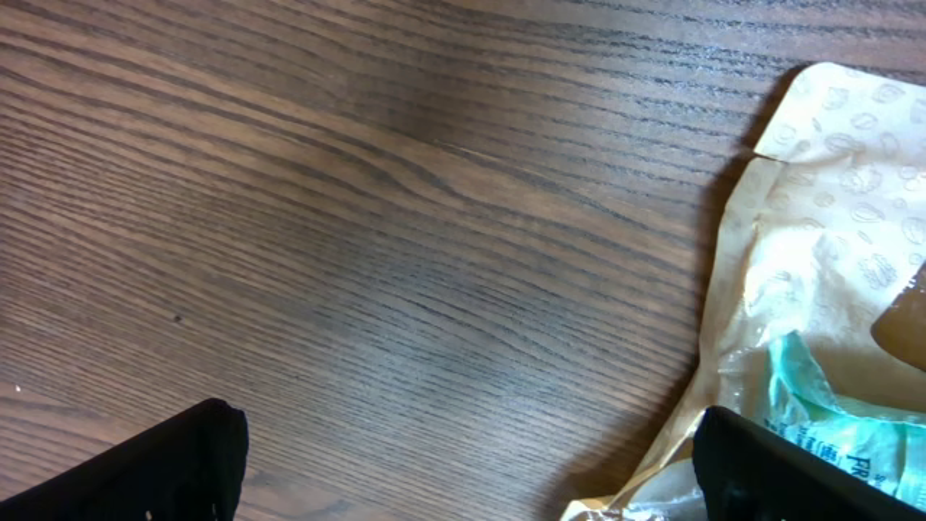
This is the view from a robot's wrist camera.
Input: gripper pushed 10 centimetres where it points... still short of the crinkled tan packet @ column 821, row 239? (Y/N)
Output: N
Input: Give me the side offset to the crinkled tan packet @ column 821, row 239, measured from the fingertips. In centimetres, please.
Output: right 10.9 centimetres
